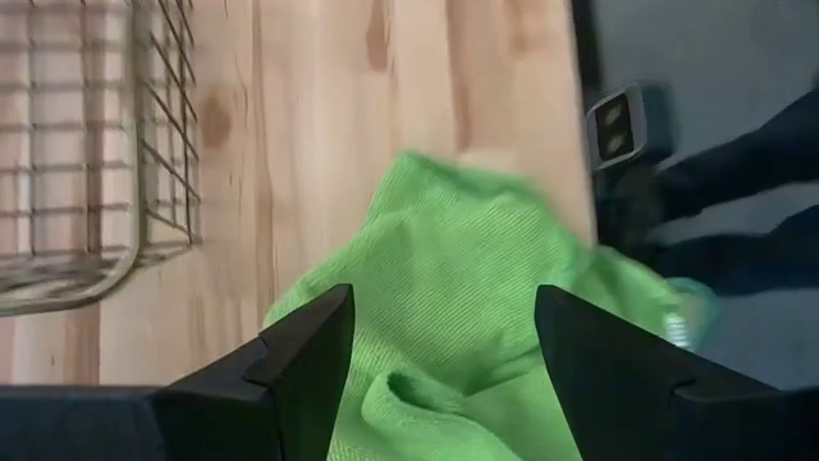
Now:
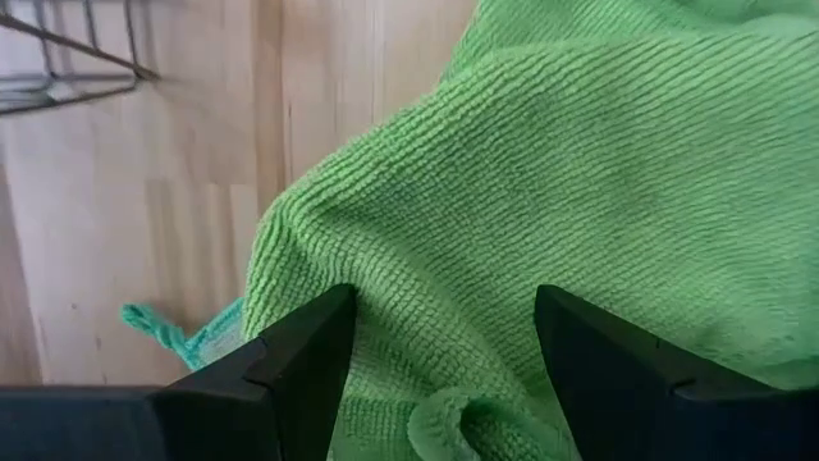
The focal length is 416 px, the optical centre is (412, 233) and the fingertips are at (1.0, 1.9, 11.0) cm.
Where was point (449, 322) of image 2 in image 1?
[377, 341]
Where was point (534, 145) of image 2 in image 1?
[404, 254]
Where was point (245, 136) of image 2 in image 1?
[250, 269]
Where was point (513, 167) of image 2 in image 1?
[397, 264]
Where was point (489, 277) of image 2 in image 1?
[393, 320]
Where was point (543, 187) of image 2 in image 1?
[411, 274]
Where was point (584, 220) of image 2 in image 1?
[433, 290]
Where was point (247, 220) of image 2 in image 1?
[250, 318]
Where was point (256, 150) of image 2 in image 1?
[257, 277]
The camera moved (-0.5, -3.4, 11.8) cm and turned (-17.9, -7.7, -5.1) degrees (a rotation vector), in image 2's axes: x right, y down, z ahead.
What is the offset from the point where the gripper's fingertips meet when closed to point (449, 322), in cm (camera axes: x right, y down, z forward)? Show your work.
In image 1: (377, 341)
Lens distortion: small
Corrected for the turn = (377, 341) rotated by (17.9, 7.7, 5.1) degrees = (430, 208)
Disparity in y = 208 - 322 = -114 px
Pixels from centre = 208 - 233 = -25 px
Depth = (focal length * move down - pixels from centre * move ahead) / disparity = (416 * (-3.4) - (-25) * 11.8) / (-114) = (-1414.4 - (-295)) / (-114) = -1119.4 / (-114) = 9.8 cm
Right of the camera = (x - centre x) * depth / focal length = (449 - 412) * 9.8 / 416 = 0.9 cm
Down from the camera = (y - centre y) * depth / focal length = (322 - 233) * 9.8 / 416 = 2.1 cm
From the fingertips = (right, down, depth) - fingertips = (0.9, 2.1, 9.8) - (1.0, 1.9, 11.0) = (-0.1, 0.2, -1.2) cm
Between the fingers? yes
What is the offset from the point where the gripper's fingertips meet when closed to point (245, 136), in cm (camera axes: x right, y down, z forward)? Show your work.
In image 1: (250, 269)
Lens distortion: small
Corrected for the turn = (250, 269) rotated by (17.9, 7.7, 5.1) degrees = (312, 126)
Disparity in x = 312 - 245 = 67 px
Pixels from centre = 312 - 412 = -100 px
Depth = (focal length * move right - pixels from centre * move ahead) / disparity = (416 * (-0.5) - (-100) * 11.8) / 67 = (-208 - (-1180)) / 67 = 972 / 67 = 14.5 cm
Right of the camera = (x - centre x) * depth / focal length = (245 - 412) * 14.5 / 416 = -5.8 cm
Down from the camera = (y - centre y) * depth / focal length = (136 - 233) * 14.5 / 416 = -3.4 cm
From the fingertips = (right, down, depth) - fingertips = (-5.8, -3.4, 14.5) - (1.0, 1.9, 11.0) = (-6.8, -5.3, 3.5) cm
Between the fingers? no
